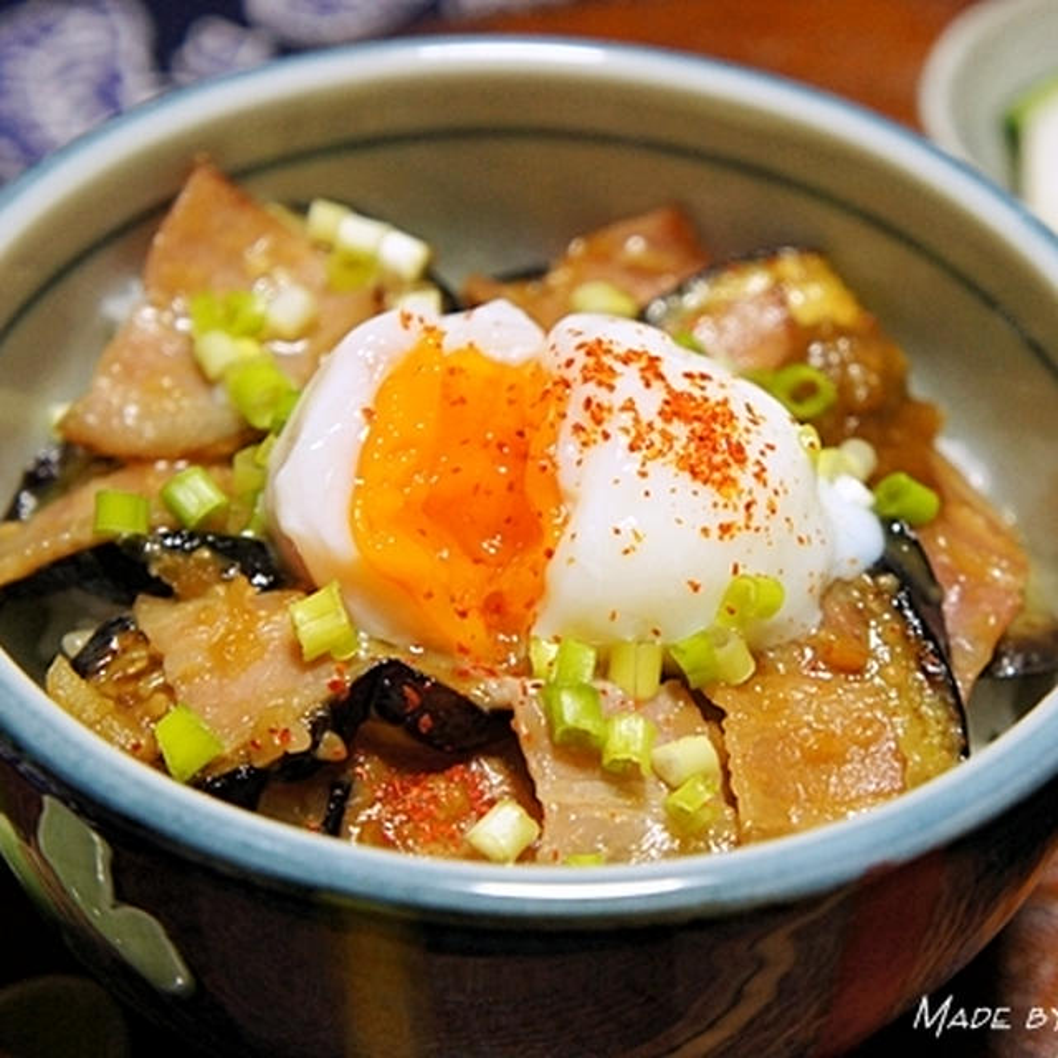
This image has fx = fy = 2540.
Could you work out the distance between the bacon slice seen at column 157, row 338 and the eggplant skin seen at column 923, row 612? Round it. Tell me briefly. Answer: About 10 cm, straight-line.
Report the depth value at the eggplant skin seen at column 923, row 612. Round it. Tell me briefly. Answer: Roughly 30 cm.
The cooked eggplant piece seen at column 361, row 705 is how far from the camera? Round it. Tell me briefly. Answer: Roughly 27 cm from the viewpoint.
